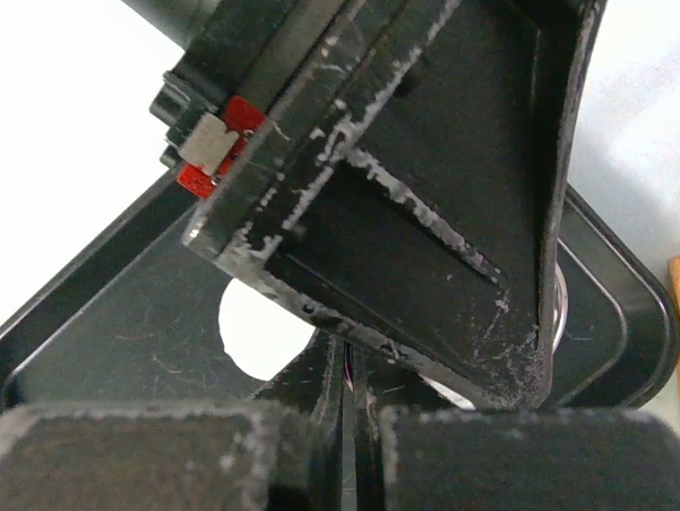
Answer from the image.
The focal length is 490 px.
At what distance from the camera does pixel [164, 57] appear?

Approximately 294 millimetres

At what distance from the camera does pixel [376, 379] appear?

Approximately 91 millimetres

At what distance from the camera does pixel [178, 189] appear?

Approximately 270 millimetres

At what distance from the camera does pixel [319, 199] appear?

Approximately 79 millimetres

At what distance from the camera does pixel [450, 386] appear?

Approximately 99 millimetres

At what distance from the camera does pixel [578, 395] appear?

Approximately 243 millimetres

